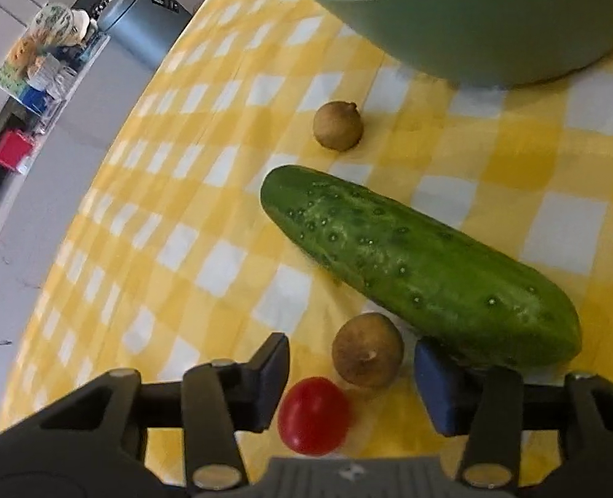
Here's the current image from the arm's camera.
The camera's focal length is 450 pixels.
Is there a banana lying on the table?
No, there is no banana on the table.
distance from the cucumber at [415, 268] to the green bowl at [488, 23]? (Unit: cm) Leave out the unit.
8.7
Please report the distance between the lens and the small brown fruit at [337, 126]. (Unit: cm) Leave out the unit.
22.4
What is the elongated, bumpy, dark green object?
It is a cucumber.
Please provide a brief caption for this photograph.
Produce on a checkered tablecloth
